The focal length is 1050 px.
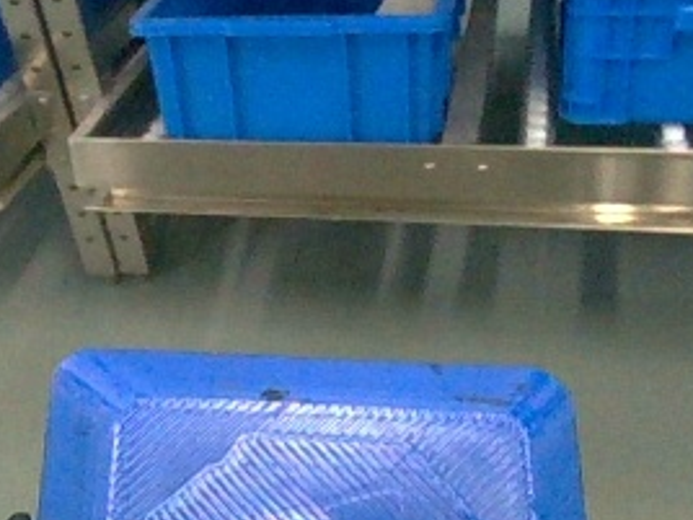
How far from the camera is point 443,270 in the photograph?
5.287 feet

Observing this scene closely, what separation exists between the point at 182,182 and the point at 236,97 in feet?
0.435

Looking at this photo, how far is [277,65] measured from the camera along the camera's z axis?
1.200m

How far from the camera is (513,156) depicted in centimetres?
118.8

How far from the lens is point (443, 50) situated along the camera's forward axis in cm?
121.0

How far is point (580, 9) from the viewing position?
1.200 metres

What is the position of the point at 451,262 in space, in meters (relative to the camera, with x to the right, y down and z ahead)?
(0.155, 0.005, 1.628)

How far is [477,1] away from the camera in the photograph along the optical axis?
161.8cm

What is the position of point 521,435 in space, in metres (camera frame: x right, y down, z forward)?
(0.013, 0.013, 0.079)

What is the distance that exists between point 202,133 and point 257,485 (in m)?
1.223

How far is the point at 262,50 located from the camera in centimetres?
119.1

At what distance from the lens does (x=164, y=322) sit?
61.16 inches

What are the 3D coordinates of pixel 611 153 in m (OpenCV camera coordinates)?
(0.279, -0.113, 1.167)

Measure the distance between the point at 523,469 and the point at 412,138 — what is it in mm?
1164

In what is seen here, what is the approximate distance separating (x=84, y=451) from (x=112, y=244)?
1.554 meters

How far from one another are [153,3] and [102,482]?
1206 mm

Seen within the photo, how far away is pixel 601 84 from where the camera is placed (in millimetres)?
1255

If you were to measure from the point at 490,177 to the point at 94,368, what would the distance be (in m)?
1.149
